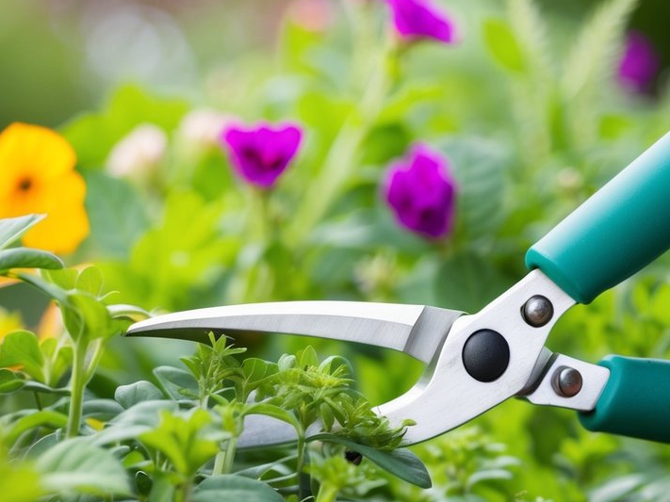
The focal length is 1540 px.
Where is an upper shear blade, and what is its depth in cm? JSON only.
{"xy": [314, 323], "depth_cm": 48.9}
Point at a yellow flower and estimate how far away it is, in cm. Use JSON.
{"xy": [28, 186], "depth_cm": 60.4}
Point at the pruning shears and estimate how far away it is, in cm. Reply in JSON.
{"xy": [596, 268], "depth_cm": 49.4}
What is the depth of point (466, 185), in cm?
68.9
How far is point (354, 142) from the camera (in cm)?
72.6
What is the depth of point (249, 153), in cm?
65.2
